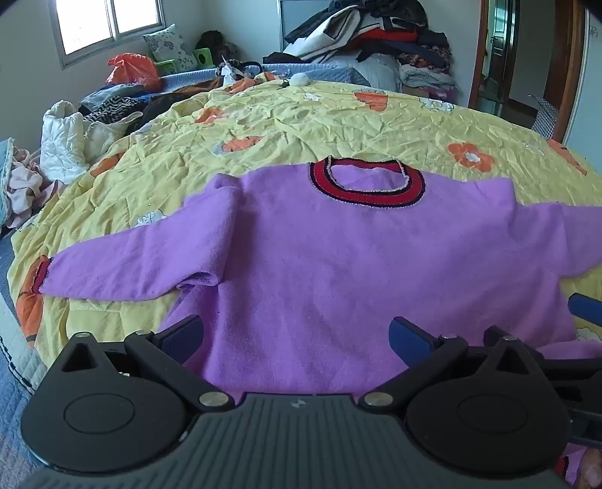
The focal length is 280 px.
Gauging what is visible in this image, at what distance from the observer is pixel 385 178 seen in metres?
0.365

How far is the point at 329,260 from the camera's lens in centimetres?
28.9

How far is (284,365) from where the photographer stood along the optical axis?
0.717 ft

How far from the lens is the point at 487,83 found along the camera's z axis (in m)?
2.890

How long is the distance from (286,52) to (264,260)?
2404mm

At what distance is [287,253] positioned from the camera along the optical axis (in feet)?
0.976

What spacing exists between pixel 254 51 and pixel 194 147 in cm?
258.8

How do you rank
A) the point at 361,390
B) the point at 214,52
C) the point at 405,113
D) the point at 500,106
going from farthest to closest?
the point at 500,106 → the point at 214,52 → the point at 405,113 → the point at 361,390

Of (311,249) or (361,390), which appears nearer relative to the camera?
(361,390)

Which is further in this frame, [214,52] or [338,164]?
[214,52]

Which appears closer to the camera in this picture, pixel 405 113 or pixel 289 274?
pixel 289 274

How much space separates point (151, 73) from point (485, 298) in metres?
1.646

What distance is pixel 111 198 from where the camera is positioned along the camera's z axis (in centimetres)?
40.0

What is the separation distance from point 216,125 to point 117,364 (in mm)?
583

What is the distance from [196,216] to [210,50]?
8.840ft

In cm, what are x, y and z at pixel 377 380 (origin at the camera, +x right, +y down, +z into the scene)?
(6.5, 10.3, 20.3)

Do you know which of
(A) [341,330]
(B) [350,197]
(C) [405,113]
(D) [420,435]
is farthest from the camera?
(C) [405,113]

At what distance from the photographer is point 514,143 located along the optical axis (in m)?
0.473

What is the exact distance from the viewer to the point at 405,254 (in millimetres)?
286

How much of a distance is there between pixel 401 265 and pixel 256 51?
2901 millimetres

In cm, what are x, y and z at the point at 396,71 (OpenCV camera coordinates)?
(70.5, -128.8, 160.6)

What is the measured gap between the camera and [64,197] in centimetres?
42.1

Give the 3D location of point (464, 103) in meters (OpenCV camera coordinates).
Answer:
(1.459, -1.300, 1.869)
